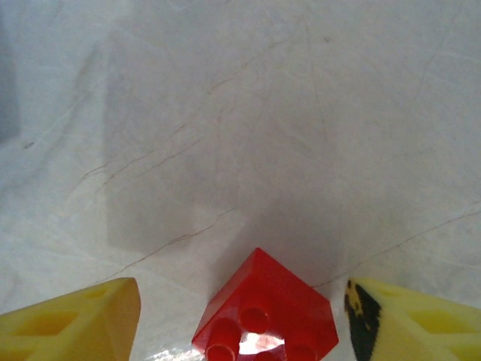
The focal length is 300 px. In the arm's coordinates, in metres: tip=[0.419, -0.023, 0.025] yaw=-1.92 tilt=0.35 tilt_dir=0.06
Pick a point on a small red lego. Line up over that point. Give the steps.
Small red lego: pixel (263, 300)
Going straight down, the gripper lands at: (241, 292)
Error right in the picture ~ 0.007 m
Error up in the picture ~ 0.004 m
Picture right, in the arm's axes = (cos(yaw), sin(yaw)) = (cos(-1.92), sin(-1.92)) = (-0.342, -0.940)
Picture up, in the arm's axes = (-sin(yaw), cos(yaw)) = (0.940, -0.342)
Move = error right * picture right + error up * picture up = 0.007 * (-0.342, -0.940) + 0.004 * (0.940, -0.342) = (0.001, -0.008) m
New position = tip + move = (0.419, -0.023) + (0.001, -0.008) = (0.420, -0.031) m
Length of the move = sqrt(0.001**2 + (-0.008)**2) = 0.008 m
Lined up before moving (within 0.02 m)? 0.008 < 0.02, so yes
